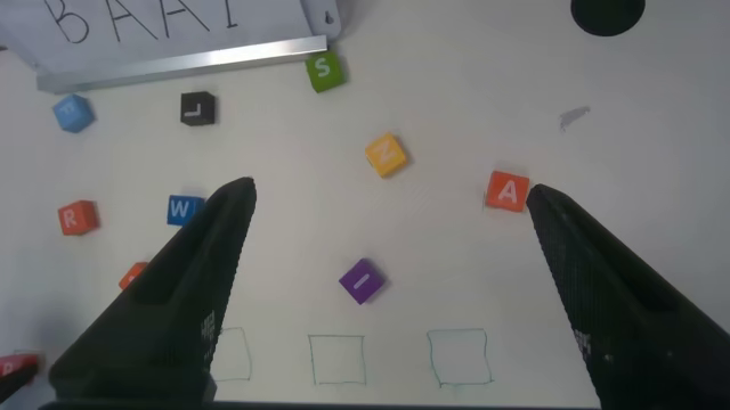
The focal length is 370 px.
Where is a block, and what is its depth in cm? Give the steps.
Pixel: (72, 109)
Opposite edges: (67, 97), (80, 130)
Apparent span = √((80 − 67)² + (130 − 97)²) = 35 px
True span ≈ 3.6 cm
Depth = focal length × true span / apparent span = 370 × 3.6 / 35 = 38.1 cm
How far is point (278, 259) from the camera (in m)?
0.359
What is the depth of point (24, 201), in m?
0.418
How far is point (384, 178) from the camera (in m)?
0.347
